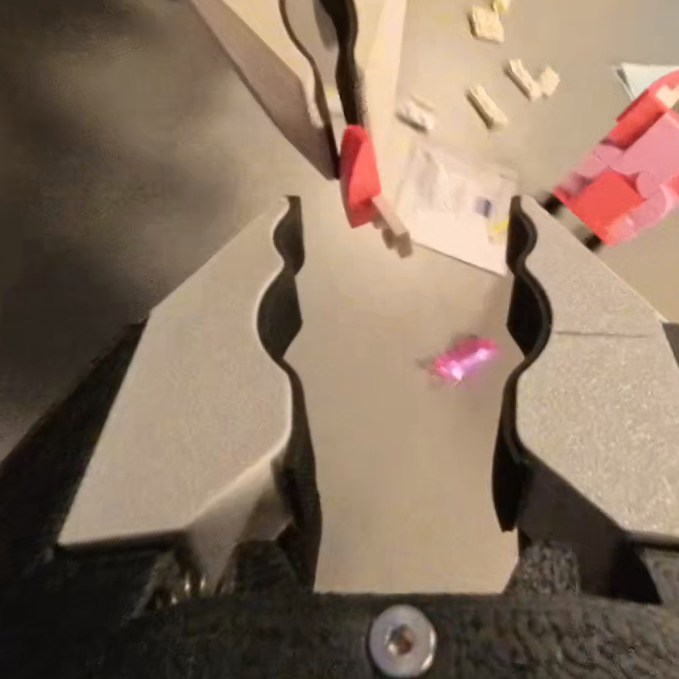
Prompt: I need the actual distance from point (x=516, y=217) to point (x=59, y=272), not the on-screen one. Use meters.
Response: 0.14 meters.

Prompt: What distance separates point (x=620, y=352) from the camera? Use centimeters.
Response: 8 centimeters.

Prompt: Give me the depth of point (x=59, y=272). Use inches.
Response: 7 inches.

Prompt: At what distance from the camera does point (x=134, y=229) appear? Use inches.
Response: 8 inches.

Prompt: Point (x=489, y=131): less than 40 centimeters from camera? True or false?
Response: True.

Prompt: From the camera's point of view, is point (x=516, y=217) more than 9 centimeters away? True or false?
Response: True.

